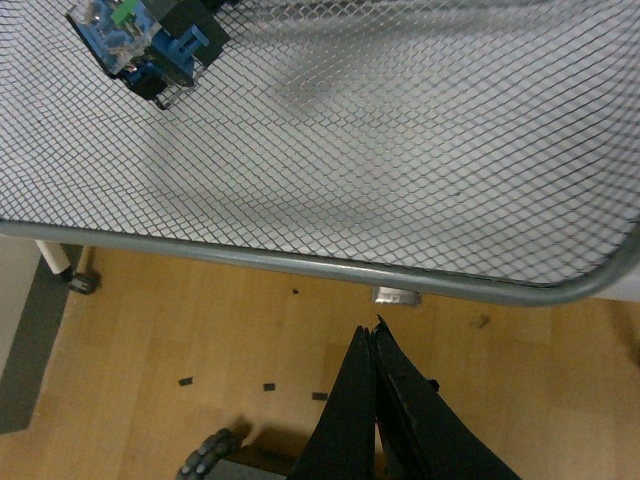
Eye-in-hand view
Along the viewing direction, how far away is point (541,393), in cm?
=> Somewhere near 77cm.
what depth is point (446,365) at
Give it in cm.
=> Approximately 84cm.
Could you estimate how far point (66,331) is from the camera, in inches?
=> 44in.
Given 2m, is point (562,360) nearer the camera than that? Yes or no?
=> Yes.
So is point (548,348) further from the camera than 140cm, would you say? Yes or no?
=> No.
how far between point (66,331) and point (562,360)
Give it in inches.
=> Roughly 49in in a straight line.
